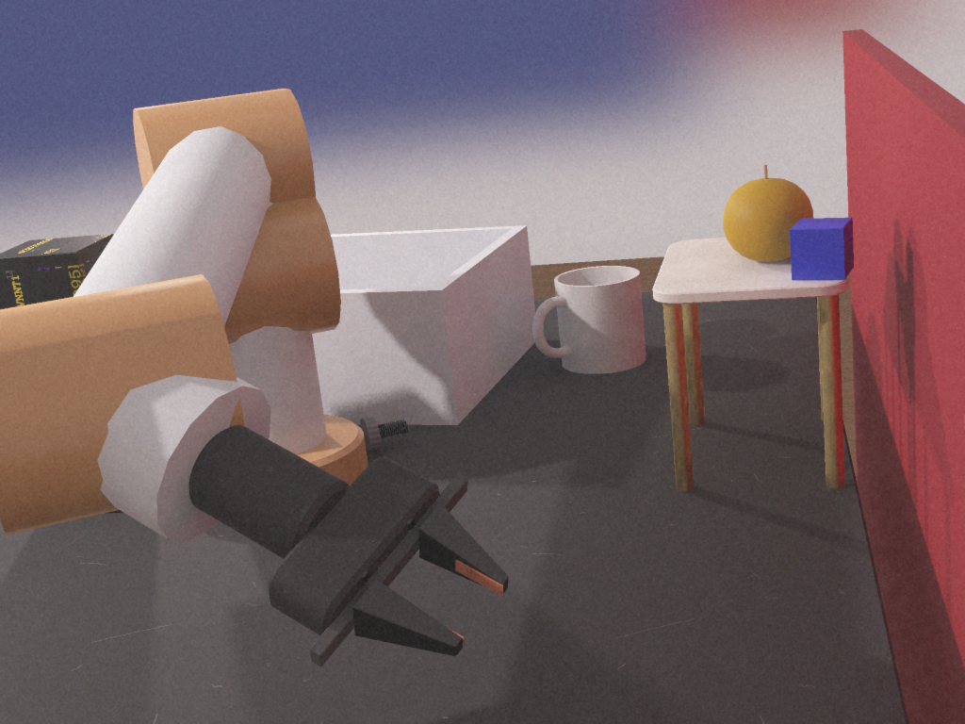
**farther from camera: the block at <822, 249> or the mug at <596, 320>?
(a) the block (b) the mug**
b

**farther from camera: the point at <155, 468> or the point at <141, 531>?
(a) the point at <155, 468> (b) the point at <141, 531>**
b

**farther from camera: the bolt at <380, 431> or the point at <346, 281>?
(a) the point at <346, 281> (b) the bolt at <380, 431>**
a

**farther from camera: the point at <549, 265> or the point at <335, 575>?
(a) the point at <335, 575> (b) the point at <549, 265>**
b

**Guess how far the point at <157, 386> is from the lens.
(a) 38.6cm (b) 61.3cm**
b

